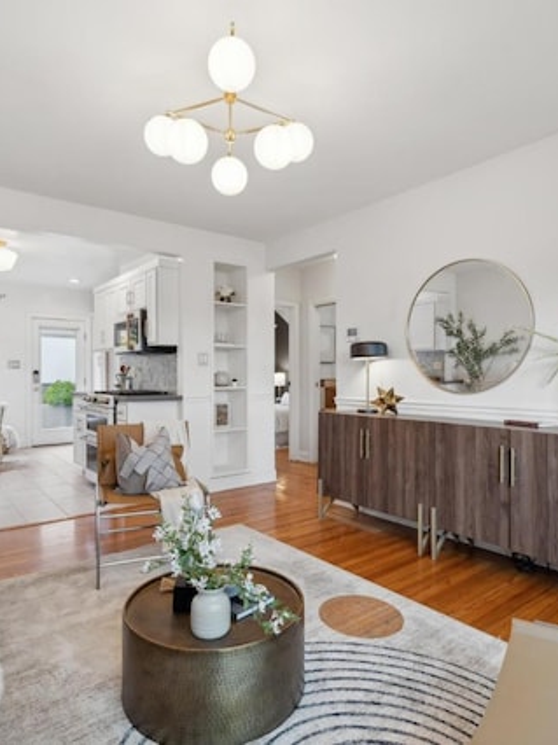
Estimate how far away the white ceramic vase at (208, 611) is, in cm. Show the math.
Edge pixels: (210, 590), (210, 640)
Real span ~ 16.8 cm
Apparent span = 640 - 590 = 50 px
Focal length ~ 470 px
Distance from the camera = focal length * real span / apparent span = 470 * 16.8 / 50 = 157.9 cm
